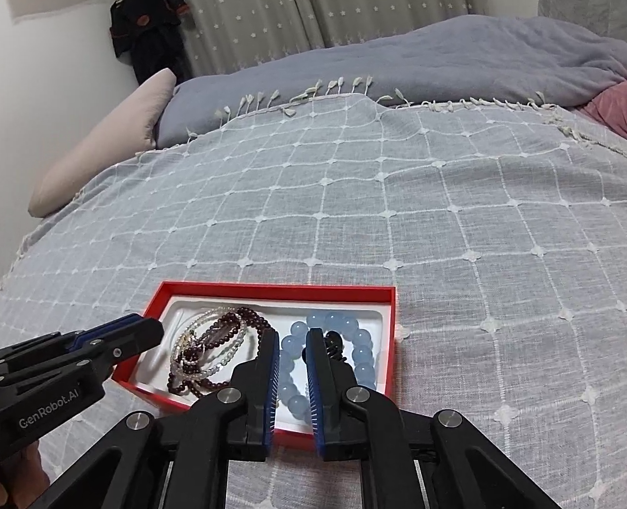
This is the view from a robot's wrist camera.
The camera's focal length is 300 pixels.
What's the depth to point x=301, y=304, in cm? Use a full sentence.
The camera sees point x=301, y=304 at a depth of 19.2 centimeters.
From the camera's point of view, which is nearer: point x=433, y=470 or point x=477, y=284? Use a full sentence.
From the camera's viewpoint, the closer of point x=433, y=470 and point x=477, y=284 is point x=433, y=470.
Quick one: depth of point x=339, y=336, in cm? Use a full sentence.
The z-distance from the camera to point x=339, y=336 is 16.4 centimeters.
Of point x=434, y=384 and point x=203, y=59, which lies nearer to the camera? Use a full sentence.
Comparing point x=434, y=384 and point x=203, y=59, the smaller distance from the camera belongs to point x=434, y=384.
What's the as-the-crow-flies distance from point x=157, y=88 to point x=203, y=59, in cm? Use a full sentence.
Going straight from point x=157, y=88 to point x=203, y=59 covers 146.5 centimeters.
What distance is there between point x=339, y=336 and point x=434, y=384, in cm? Use a full sentence.
From point x=339, y=336 to point x=434, y=384 it is 7.6 centimeters.
I'd like the distance from the camera to point x=157, y=88. (in cm) Use a full sentence.
In camera coordinates, point x=157, y=88 has a depth of 78.9 centimeters.
